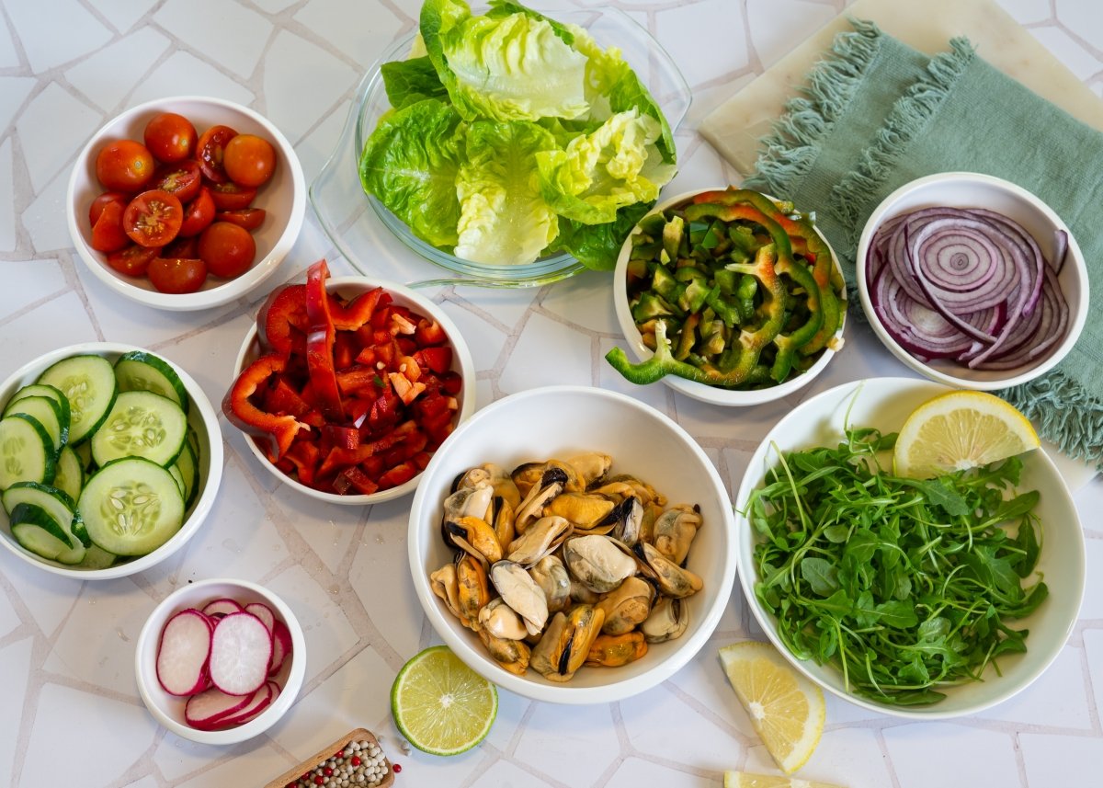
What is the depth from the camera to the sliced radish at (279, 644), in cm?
65.3
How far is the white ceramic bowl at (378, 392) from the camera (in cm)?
67.4
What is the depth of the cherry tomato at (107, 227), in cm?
68.4
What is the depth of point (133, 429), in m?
0.649
